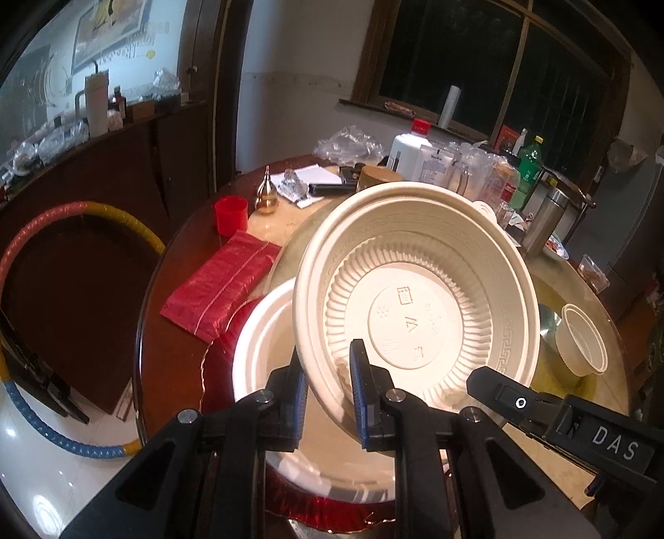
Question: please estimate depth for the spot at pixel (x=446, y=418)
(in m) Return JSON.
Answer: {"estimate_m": 0.070}

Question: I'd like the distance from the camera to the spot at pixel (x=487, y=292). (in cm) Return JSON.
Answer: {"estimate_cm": 14.9}

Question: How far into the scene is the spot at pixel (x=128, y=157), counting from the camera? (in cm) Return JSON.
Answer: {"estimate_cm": 67.4}

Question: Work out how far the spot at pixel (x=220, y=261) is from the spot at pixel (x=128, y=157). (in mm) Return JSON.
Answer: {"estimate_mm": 865}

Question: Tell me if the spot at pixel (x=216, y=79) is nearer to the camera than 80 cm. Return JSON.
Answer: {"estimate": false}

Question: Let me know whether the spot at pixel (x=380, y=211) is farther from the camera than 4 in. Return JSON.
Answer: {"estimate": true}

